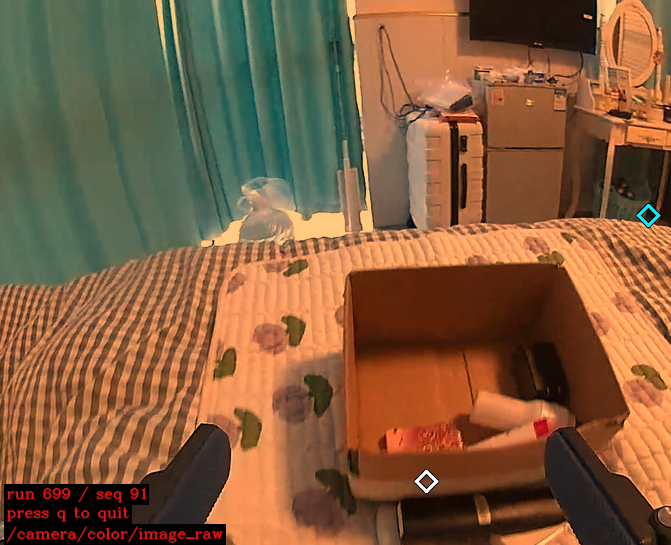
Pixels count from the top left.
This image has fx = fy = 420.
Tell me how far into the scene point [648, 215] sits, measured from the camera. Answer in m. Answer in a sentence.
Measured from the camera, point [648, 215] is 2.09 m away.
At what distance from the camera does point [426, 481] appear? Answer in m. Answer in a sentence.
Measured from the camera, point [426, 481] is 0.28 m away.
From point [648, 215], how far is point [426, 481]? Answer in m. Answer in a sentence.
The distance of point [648, 215] from point [426, 481] is about 2.67 m.
